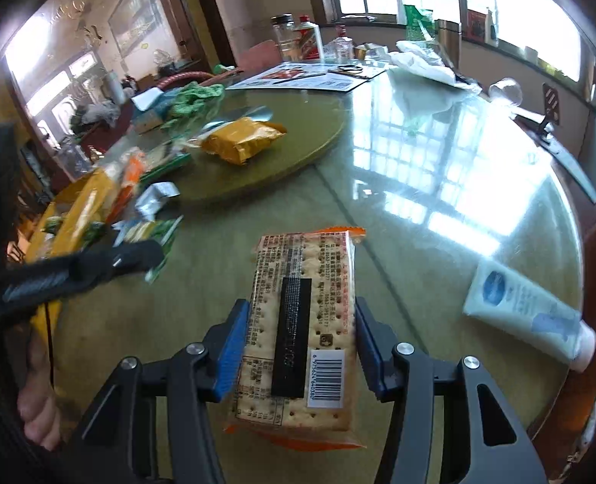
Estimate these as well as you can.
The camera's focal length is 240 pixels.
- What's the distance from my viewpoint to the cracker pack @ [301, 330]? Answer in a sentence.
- By my estimate, the cracker pack @ [301, 330] is 9.9 cm from the camera.
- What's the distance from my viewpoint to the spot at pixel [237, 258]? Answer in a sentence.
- By my estimate, the spot at pixel [237, 258] is 19.4 cm from the camera.
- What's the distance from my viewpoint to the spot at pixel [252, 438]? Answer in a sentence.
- By my estimate, the spot at pixel [252, 438] is 11.0 cm from the camera.
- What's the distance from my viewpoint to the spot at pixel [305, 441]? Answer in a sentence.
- By my estimate, the spot at pixel [305, 441] is 7.1 cm from the camera.
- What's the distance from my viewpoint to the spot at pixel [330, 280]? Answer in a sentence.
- By my estimate, the spot at pixel [330, 280] is 11.2 cm from the camera.
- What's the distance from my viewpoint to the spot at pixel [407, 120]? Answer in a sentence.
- By my estimate, the spot at pixel [407, 120] is 25.5 cm from the camera.
